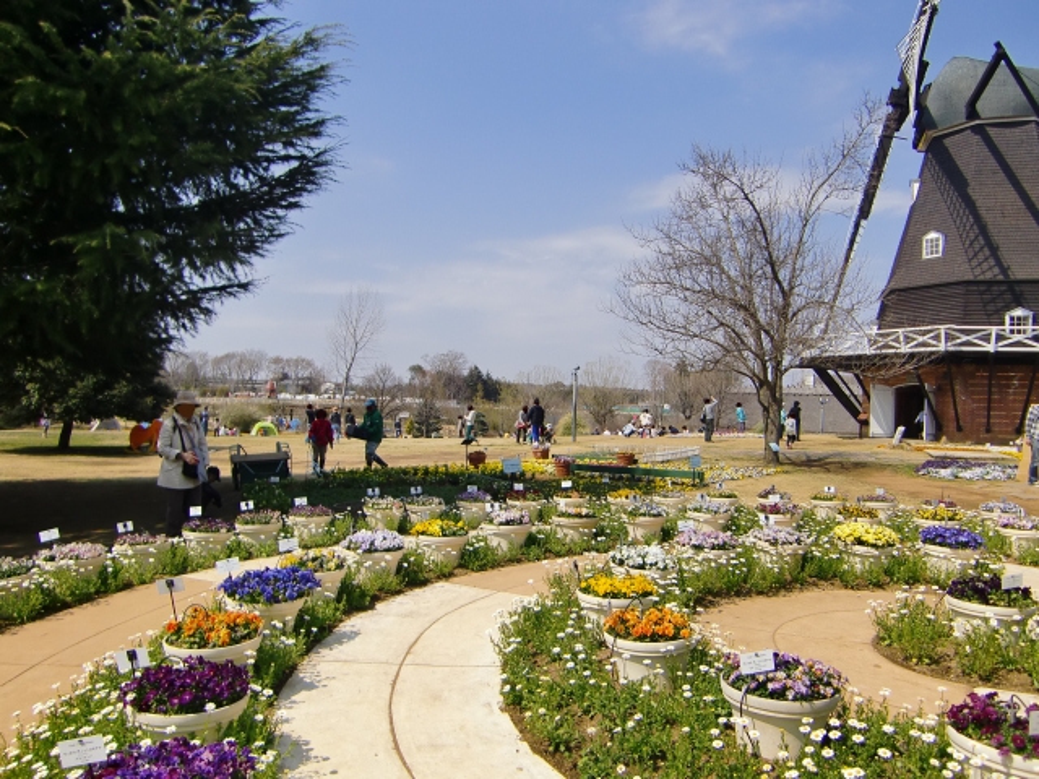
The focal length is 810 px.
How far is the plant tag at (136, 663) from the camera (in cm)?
465.2
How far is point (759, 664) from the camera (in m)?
4.438
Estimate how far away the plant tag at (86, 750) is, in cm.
345.7
